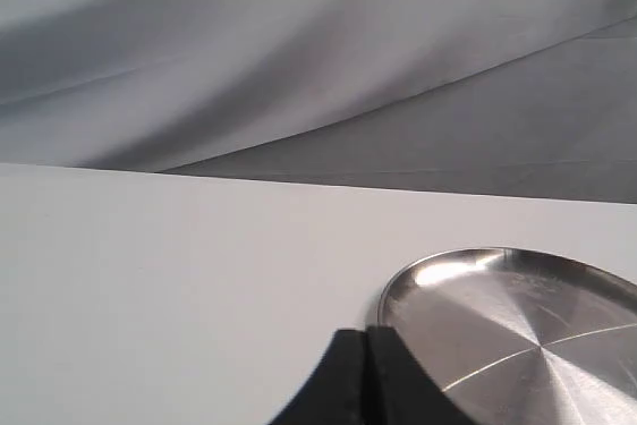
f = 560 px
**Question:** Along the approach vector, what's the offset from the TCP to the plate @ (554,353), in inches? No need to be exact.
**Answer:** 11

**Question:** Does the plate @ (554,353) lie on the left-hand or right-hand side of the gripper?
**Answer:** right

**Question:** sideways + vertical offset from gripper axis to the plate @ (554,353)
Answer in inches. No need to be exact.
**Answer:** right 6, down 6

